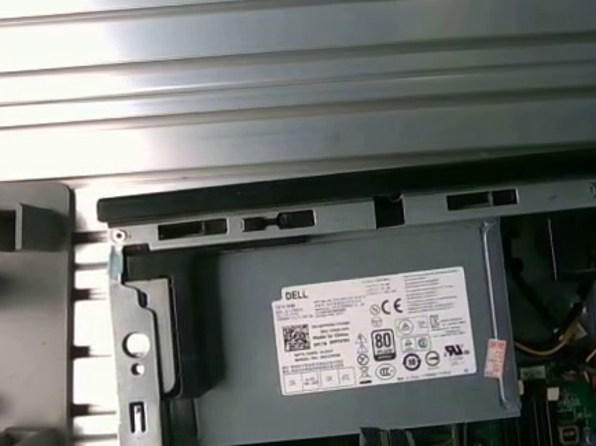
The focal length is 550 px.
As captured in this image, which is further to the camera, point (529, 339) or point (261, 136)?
point (261, 136)

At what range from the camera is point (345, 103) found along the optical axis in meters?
0.381

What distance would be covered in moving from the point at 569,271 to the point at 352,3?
0.257 metres

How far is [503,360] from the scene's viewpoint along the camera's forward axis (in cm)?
20.9

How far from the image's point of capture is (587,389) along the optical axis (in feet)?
1.096

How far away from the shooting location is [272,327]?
21.6 centimetres

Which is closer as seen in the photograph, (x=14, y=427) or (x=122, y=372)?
(x=122, y=372)

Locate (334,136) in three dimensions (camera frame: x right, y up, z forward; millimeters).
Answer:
(26, 60, 380)

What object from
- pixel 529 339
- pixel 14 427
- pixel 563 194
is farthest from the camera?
pixel 14 427

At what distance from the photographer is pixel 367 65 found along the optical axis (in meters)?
0.382

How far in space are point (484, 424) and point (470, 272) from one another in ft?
0.587

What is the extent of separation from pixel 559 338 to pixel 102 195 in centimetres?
31.1

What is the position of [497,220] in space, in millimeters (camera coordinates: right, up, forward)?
(80, 1, 213)

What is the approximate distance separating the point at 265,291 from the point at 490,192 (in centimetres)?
9.6

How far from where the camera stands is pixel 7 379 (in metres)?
0.380

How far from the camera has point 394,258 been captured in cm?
21.5

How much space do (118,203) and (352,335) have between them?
0.341ft

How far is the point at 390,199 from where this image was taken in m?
0.209

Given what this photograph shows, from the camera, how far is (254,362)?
0.707 ft

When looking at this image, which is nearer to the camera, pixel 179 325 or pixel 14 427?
pixel 179 325

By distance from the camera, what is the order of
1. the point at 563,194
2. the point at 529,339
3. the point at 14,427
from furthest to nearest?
the point at 14,427 → the point at 529,339 → the point at 563,194

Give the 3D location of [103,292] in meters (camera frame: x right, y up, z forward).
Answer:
(-0.135, -0.049, 0.385)
